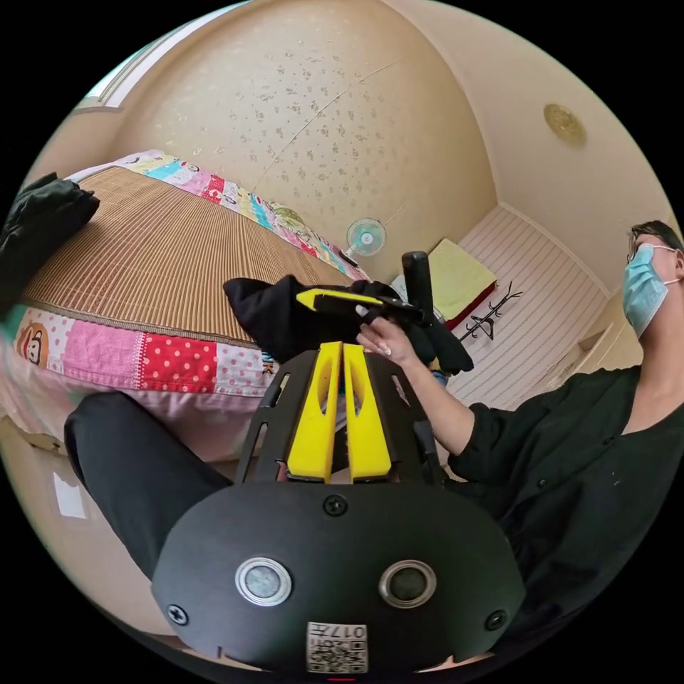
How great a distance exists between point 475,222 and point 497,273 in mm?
1073

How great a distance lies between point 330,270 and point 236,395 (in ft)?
3.87

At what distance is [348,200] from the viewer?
6.077ft

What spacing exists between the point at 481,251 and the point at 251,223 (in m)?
3.50

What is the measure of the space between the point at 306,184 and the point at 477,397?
11.917ft

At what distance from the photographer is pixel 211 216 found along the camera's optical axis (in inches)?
25.34

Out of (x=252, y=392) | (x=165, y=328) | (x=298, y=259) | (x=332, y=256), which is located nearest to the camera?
(x=165, y=328)

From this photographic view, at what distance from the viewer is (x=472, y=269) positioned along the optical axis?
2505mm

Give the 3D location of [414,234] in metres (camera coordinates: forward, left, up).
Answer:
(2.554, -1.012, 1.701)

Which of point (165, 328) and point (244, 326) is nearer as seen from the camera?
point (165, 328)

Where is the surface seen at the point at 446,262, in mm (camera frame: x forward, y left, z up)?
(2744, -1588, 1376)

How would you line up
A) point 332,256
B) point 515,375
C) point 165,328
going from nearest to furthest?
point 165,328, point 332,256, point 515,375

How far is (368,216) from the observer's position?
2092mm

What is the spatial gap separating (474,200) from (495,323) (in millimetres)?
2077

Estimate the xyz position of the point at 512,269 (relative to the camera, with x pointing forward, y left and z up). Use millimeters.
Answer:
(2393, -2689, 1293)

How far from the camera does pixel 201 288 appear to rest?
0.38 m

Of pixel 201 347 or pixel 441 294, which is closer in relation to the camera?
pixel 201 347

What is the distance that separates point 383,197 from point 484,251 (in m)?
2.05

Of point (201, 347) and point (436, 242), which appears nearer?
point (201, 347)

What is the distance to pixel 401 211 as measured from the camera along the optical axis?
2.20 m

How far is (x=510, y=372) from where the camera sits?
2434mm

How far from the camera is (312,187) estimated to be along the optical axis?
5.245 ft

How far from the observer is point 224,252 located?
0.55 meters
